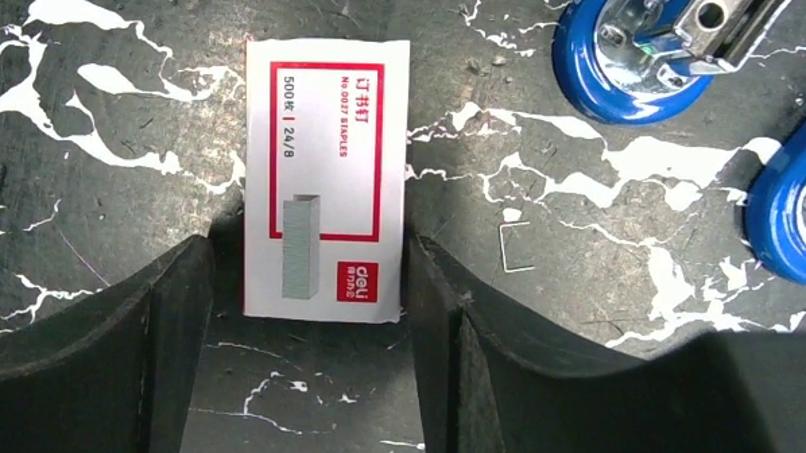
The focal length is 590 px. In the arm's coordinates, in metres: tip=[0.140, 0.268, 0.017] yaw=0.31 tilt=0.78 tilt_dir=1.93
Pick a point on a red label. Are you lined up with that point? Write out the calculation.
Red label: pixel (357, 281)
Where the gripper would land if lowered straight down: (304, 246)
Gap right in the image ≈ 0.014 m
Gap up in the image ≈ -0.006 m
Image right, in the arm's axes = (cos(yaw), sin(yaw)) = (cos(0.31), sin(0.31)) = (0.952, 0.305)
Image up, in the arm's axes = (-sin(yaw), cos(yaw)) = (-0.305, 0.952)
Move = gap right × image right + gap up × image up = 0.014 × (0.952, 0.305) + (-0.006) × (-0.305, 0.952) = (0.015, -0.001) m
New position = tip + move = (0.140, 0.268) + (0.015, -0.001) = (0.155, 0.267) m
Distance to move = √(0.015² + (-0.001)²) = 0.015 m
Lined up (within 0.02 m)? 0.015 < 0.02, so yes
